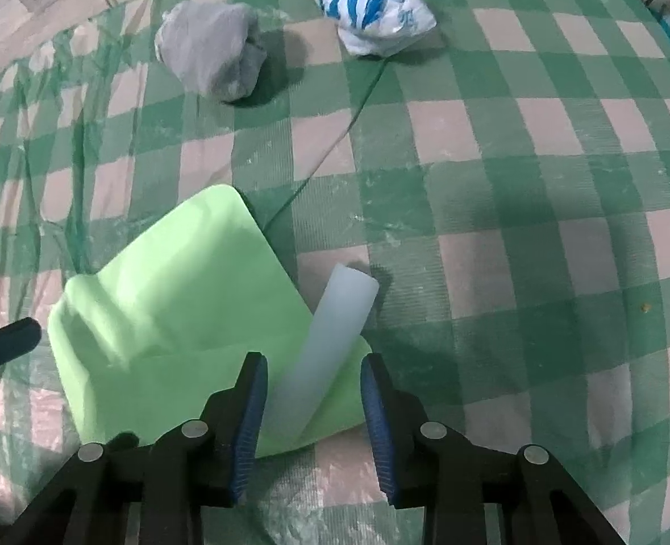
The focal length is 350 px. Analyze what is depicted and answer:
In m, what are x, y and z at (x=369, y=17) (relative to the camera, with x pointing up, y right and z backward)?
(0.109, 0.017, -0.121)

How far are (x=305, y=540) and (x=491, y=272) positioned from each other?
135 millimetres

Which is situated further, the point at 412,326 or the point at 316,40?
the point at 316,40

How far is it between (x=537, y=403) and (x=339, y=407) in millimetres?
84

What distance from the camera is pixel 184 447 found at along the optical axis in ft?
0.22

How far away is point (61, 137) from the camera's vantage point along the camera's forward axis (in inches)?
6.64

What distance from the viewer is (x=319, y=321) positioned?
0.13 meters

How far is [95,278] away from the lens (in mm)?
152

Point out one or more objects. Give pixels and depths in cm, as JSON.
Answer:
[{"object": "desk", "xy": [526, 204], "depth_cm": 14.0}]

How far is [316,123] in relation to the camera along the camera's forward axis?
15.8 centimetres

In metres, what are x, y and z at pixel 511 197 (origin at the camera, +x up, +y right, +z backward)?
(0.034, 0.080, -0.142)

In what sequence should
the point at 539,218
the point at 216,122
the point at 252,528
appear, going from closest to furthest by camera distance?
the point at 252,528, the point at 539,218, the point at 216,122

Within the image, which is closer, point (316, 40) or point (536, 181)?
point (536, 181)

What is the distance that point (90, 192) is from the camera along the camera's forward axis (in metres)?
0.16

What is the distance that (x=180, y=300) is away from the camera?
14.6cm

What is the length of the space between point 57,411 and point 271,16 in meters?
0.26

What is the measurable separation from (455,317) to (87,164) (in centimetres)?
21.6

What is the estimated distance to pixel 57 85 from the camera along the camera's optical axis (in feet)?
0.57
